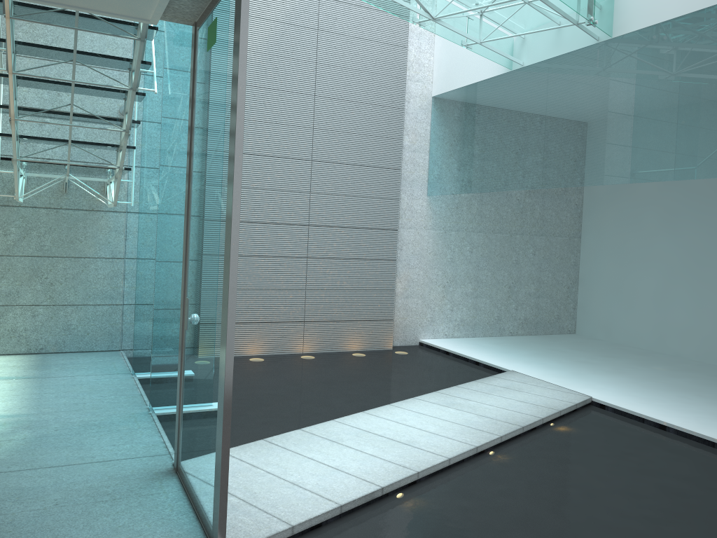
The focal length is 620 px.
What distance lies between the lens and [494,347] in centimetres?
655

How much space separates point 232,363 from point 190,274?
0.75 m

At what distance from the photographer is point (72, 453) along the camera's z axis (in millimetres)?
2999

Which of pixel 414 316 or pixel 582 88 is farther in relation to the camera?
pixel 414 316

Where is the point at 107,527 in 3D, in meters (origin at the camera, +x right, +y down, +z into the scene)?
(-0.93, 1.03, 2.30)

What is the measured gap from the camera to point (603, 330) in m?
7.41

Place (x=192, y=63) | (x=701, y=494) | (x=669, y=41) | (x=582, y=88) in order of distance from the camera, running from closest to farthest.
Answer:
(x=192, y=63) < (x=701, y=494) < (x=669, y=41) < (x=582, y=88)

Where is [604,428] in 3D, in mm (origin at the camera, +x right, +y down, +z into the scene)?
(1601, 1176, 4038)

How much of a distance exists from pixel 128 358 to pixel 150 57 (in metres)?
2.27

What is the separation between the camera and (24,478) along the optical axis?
106 inches

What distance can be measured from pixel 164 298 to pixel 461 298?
4.28 meters

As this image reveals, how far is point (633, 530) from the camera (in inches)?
102

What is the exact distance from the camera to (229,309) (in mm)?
2095

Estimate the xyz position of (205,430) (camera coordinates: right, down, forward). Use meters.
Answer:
(-0.58, 0.70, 2.36)

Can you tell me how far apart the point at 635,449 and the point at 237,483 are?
7.72 feet

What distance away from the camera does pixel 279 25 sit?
5.76 m

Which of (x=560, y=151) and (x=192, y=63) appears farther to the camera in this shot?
(x=560, y=151)

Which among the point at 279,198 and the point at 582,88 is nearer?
the point at 582,88

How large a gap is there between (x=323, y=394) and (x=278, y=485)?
1807 mm

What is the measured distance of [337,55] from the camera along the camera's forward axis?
237 inches

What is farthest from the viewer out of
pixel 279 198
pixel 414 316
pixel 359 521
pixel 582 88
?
pixel 414 316

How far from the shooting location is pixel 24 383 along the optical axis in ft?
13.8

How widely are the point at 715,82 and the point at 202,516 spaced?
3.75m
